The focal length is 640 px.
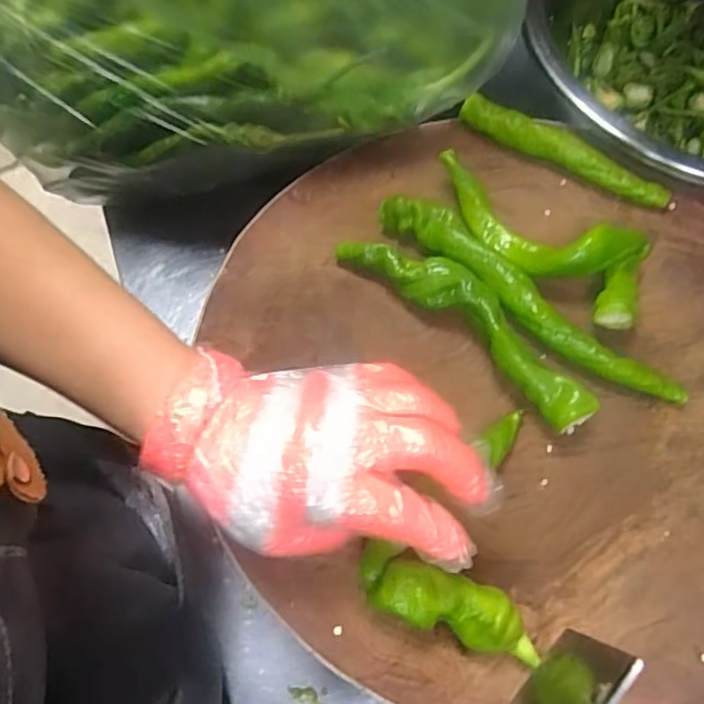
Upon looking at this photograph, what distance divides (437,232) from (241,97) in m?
0.168

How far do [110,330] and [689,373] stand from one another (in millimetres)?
352

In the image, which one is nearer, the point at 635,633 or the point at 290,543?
the point at 290,543

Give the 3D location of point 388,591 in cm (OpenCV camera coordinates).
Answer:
(1.9, 12.2, 32.7)

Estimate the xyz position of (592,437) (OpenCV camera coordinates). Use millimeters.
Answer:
(149, 53, 398)

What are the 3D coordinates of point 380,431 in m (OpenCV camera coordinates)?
(0.013, 0.036, 0.288)

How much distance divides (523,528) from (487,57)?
1.004 feet

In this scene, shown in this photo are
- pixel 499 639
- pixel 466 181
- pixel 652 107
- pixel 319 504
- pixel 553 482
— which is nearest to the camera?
pixel 319 504

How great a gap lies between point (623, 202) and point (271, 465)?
1.083ft

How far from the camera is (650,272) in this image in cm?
44.3

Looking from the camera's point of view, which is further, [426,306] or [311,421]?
[426,306]

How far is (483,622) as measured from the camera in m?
0.325

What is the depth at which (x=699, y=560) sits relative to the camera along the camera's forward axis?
367mm

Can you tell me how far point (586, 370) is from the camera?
1.328ft

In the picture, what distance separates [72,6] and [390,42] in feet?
0.751

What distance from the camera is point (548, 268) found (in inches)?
16.53

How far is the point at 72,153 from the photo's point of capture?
492 millimetres

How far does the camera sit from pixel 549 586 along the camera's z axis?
0.363m

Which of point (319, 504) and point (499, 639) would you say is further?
point (499, 639)

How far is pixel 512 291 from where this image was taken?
41.3cm

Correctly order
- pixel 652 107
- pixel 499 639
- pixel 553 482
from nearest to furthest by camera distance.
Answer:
1. pixel 499 639
2. pixel 553 482
3. pixel 652 107

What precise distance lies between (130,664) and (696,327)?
0.388 m

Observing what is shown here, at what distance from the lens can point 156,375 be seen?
309 mm
